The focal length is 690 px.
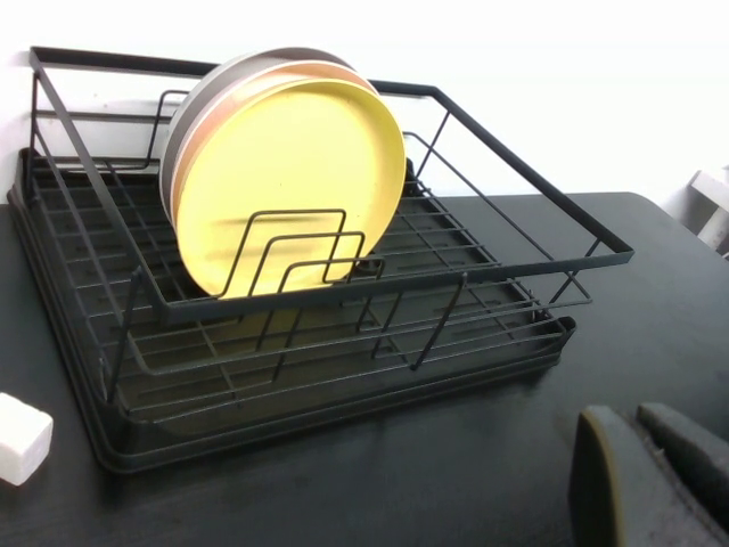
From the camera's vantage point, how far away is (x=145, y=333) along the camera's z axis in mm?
494

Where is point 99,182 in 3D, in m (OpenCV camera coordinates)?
(-0.158, -0.061, 0.421)

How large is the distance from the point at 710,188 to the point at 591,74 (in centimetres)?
44.5

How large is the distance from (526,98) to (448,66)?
15.1 cm

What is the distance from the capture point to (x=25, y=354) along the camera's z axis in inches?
18.10

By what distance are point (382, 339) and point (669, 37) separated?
0.647 meters

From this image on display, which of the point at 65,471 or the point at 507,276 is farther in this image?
the point at 507,276

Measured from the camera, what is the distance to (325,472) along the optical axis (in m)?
0.461

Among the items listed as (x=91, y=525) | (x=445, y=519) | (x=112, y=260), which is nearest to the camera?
(x=91, y=525)

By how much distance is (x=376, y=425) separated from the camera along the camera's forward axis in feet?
1.678

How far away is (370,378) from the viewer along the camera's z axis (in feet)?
1.759

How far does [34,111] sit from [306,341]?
27.6cm

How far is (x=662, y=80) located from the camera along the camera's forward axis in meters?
0.986

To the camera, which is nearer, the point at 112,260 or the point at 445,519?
the point at 445,519

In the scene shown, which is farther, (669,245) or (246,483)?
(669,245)

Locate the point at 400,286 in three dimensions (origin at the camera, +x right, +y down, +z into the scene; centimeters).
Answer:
(2.5, 0.2, 43.4)

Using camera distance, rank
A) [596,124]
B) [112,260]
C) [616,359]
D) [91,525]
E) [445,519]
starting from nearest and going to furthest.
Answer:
1. [91,525]
2. [445,519]
3. [112,260]
4. [616,359]
5. [596,124]

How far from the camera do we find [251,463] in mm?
448

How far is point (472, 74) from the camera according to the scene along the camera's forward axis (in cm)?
79.0

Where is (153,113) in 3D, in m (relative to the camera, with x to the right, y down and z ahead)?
(-0.187, -0.153, 0.626)

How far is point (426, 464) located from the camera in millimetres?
497

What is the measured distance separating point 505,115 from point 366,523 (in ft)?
1.926

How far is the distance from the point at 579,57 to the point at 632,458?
86.5 cm
